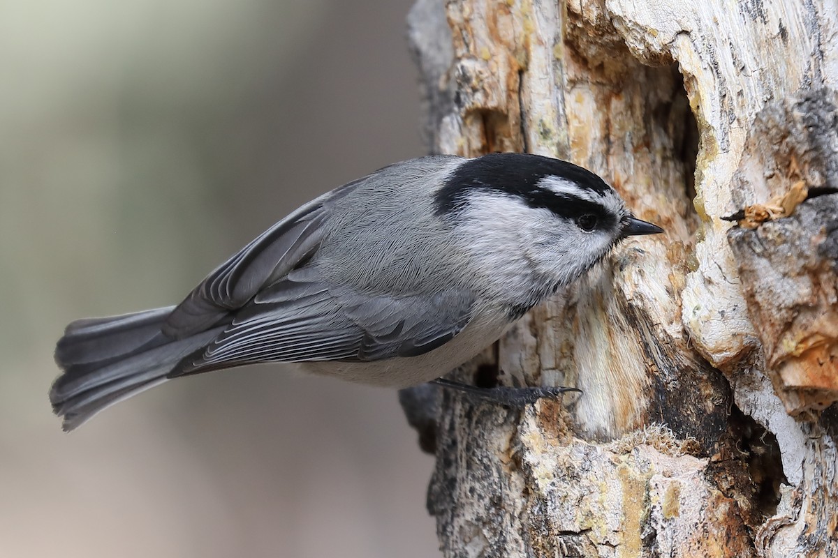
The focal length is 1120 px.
The actual length of the bird is close to 5 inches.
The bird has a depth from the camera of 9 inches.
